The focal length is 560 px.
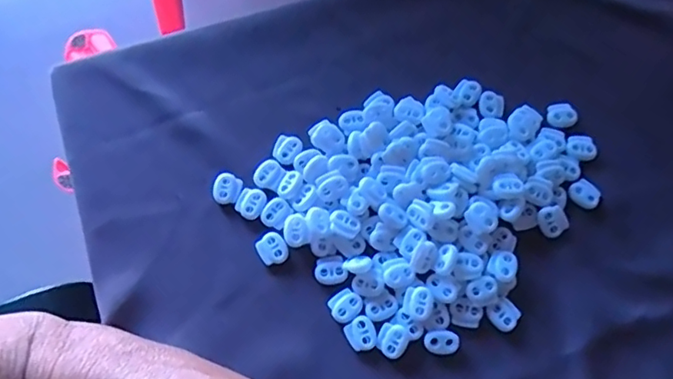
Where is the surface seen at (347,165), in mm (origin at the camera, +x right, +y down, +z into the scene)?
(8, -17, 402)

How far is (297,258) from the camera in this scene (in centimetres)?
38.6

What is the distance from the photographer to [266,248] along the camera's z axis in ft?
1.263

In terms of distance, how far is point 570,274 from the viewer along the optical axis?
1.282 feet

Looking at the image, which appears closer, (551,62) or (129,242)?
(129,242)

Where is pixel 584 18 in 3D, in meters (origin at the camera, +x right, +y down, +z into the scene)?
(0.202, -0.140, 0.457)

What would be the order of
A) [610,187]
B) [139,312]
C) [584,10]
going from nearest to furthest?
[139,312] < [610,187] < [584,10]

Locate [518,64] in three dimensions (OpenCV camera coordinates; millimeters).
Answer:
(144, -98, 443)

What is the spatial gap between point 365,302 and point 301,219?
0.234ft

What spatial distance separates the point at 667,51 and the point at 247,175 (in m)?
0.339

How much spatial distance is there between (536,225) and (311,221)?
0.160 metres

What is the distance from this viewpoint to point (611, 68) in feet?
1.437

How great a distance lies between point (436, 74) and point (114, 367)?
0.311 metres

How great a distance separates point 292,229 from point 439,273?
0.104 m

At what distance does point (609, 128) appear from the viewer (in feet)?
1.388

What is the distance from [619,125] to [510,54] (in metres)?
0.098

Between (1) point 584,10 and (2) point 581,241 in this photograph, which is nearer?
(2) point 581,241

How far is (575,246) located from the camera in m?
0.397

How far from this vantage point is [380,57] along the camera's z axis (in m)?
0.438

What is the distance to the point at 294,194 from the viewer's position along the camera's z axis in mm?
397

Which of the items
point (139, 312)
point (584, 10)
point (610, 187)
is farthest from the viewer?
point (584, 10)

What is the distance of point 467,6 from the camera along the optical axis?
1.495ft
